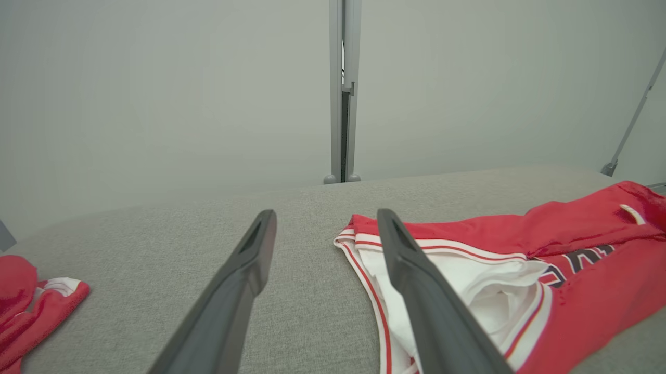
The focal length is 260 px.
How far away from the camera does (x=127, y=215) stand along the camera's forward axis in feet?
1.23

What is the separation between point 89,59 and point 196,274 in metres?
0.62

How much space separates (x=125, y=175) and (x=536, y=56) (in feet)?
3.90

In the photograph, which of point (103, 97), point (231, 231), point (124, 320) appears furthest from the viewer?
point (103, 97)

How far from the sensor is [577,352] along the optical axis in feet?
0.57

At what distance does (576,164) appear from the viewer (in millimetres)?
909

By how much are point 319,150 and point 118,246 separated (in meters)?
0.53

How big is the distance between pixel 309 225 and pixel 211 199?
0.637 ft

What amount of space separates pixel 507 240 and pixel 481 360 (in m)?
0.28

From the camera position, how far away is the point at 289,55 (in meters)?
0.61

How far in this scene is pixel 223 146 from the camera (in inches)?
26.52

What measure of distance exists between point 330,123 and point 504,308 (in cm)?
60.0

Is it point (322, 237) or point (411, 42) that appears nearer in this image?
point (322, 237)

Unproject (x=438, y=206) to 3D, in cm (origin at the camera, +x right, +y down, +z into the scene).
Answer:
(14.8, 1.4, 36.2)

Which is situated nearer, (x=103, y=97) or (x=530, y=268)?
(x=530, y=268)

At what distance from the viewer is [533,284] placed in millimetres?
215

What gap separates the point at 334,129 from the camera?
28.19 inches

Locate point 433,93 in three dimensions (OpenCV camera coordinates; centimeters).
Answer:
(27.3, -29.0, 70.6)

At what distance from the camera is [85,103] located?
0.56 metres

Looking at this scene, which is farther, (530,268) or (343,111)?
(343,111)

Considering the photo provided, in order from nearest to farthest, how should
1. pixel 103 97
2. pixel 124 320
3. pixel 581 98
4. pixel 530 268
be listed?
pixel 124 320
pixel 530 268
pixel 103 97
pixel 581 98

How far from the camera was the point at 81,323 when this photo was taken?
202 millimetres

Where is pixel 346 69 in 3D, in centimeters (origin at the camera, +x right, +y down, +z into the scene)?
(2.7, -32.7, 64.5)
